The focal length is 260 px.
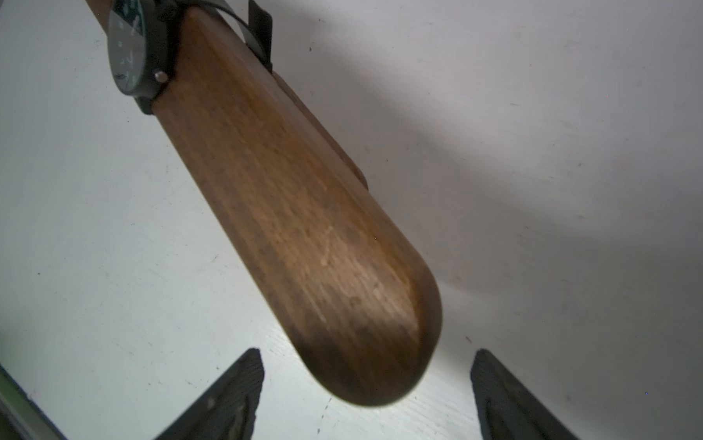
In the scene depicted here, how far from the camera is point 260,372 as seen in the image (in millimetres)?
98

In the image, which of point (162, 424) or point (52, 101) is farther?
point (52, 101)

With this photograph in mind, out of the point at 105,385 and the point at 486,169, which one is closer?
the point at 486,169

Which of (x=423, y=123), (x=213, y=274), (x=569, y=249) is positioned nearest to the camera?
(x=569, y=249)

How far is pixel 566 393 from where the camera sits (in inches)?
4.91

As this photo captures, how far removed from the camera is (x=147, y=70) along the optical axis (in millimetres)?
109

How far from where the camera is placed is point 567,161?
134mm

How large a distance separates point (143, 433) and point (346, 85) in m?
0.276

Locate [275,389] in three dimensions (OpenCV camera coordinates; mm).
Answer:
(-48, 101, 173)

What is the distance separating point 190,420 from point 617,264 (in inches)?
7.10

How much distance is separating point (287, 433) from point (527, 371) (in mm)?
143

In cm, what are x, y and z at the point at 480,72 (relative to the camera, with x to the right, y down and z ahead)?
(7.7, -8.2, 15.2)

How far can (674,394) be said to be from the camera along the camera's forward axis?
11.2 cm

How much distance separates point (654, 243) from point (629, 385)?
6.3 cm

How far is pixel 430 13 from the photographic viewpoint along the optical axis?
0.166m

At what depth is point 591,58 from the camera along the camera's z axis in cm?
13.5

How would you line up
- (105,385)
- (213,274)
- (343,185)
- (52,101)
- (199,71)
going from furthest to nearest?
(52,101), (105,385), (213,274), (199,71), (343,185)

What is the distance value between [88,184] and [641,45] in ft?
1.364

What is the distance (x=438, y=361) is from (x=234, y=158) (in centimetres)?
13.9

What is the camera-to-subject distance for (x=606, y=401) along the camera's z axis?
12.0 cm

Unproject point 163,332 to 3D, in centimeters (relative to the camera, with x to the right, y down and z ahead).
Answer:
(-14.1, 7.9, 20.7)

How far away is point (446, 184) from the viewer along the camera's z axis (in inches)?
5.98

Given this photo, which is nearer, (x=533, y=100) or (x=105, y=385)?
(x=533, y=100)
